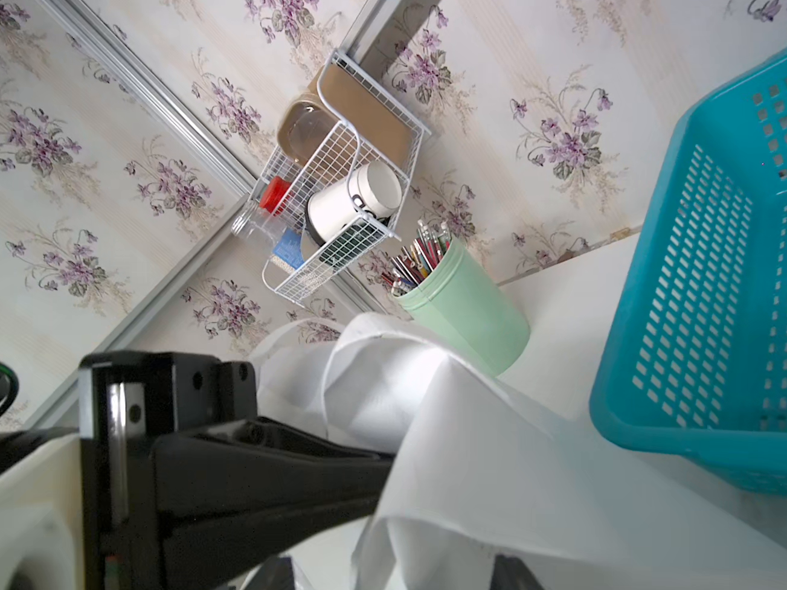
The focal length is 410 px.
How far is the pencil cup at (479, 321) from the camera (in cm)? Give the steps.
Physical size ≈ 15.3 cm
Endpoints: (430, 272), (516, 358)
Apparent size = √((516 − 430)² + (358 − 272)²) = 122 px
Distance = focal length × physical size ÷ apparent size = 410 × 15.3 ÷ 122 = 51.4 cm
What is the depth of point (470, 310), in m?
0.483
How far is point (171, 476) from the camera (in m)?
0.122
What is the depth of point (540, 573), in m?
0.174
